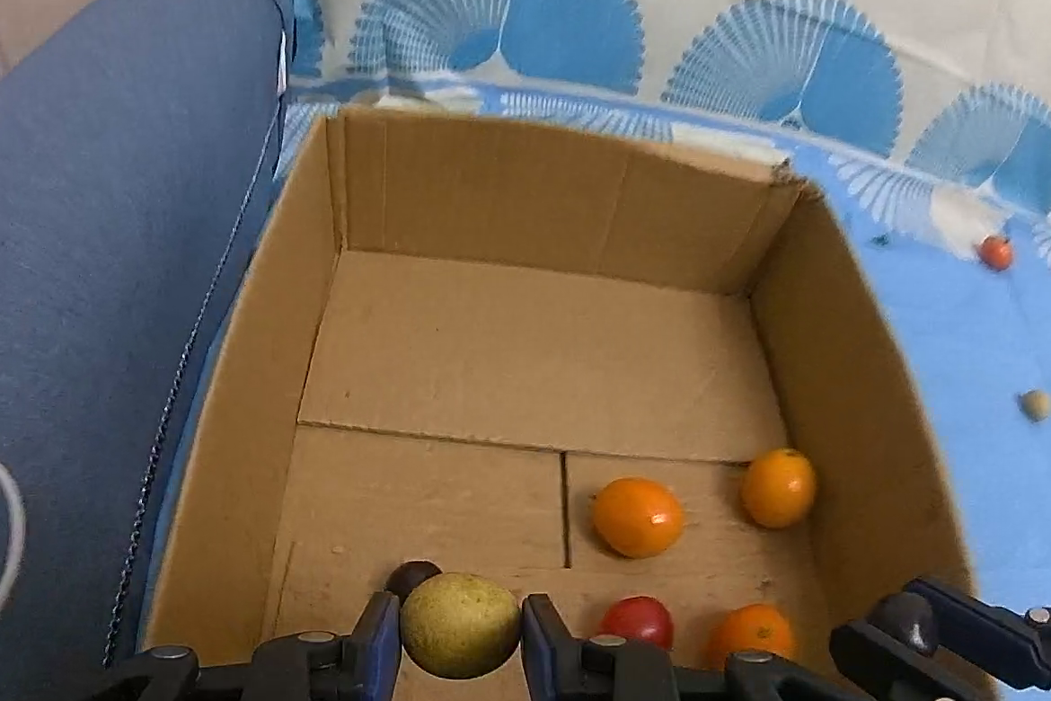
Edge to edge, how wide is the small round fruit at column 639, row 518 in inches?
1.6 in
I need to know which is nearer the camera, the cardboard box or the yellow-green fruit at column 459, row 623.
the yellow-green fruit
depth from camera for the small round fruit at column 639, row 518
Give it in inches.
11.3 in
